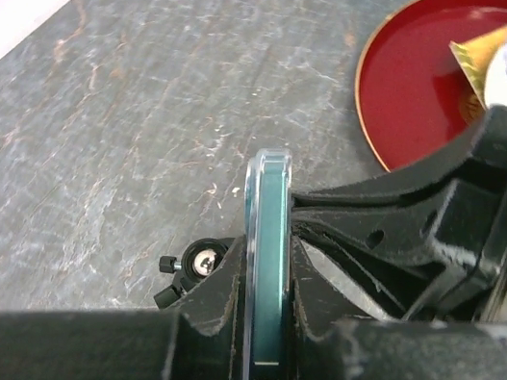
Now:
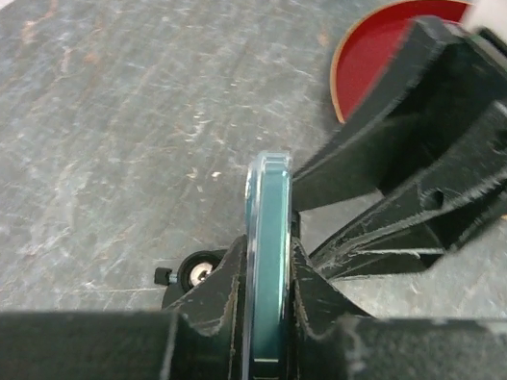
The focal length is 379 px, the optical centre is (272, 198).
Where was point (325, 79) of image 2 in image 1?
[351, 83]
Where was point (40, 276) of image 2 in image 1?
[71, 292]
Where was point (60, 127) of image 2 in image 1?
[88, 145]
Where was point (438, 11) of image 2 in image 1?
[481, 0]
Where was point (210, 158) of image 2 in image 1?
[230, 173]
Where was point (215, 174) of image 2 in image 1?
[234, 190]
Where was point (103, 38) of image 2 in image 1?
[127, 52]
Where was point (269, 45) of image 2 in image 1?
[293, 49]
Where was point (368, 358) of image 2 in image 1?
on the gripper
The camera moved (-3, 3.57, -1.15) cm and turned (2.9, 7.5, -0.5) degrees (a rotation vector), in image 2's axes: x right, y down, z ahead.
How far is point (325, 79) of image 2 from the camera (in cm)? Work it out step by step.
Same point in image 1: (351, 83)
Lens distortion: small
Without the rotation = (351, 83) rotated by (-2.9, -7.5, 0.5) degrees = (300, 106)
Parallax in y = 106 - 79 = 27 px
Pixels from centre = 106 - 198 = -92 px
Depth = (focal length × move down - pixels from centre × move ahead) / parallax = (379 × 3.57 - (-92) × (-1.15)) / 27 = (1353.03 - 105.8) / 27 = 1247.23 / 27 = 46.2 cm
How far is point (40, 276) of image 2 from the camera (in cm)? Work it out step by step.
Same point in image 1: (71, 292)
Lens distortion: small
Without the rotation = (71, 292) rotated by (-2.9, -7.5, 0.5) degrees = (-2, 319)
Parallax in y = 319 - 276 = 43 px
Pixels from centre = 319 - 198 = 121 px
Depth = (focal length × move down - pixels from centre × move ahead) / parallax = (379 × 3.57 - 121 × (-1.15)) / 43 = (1353.03 - (-139.15)) / 43 = 1492.18 / 43 = 34.7 cm
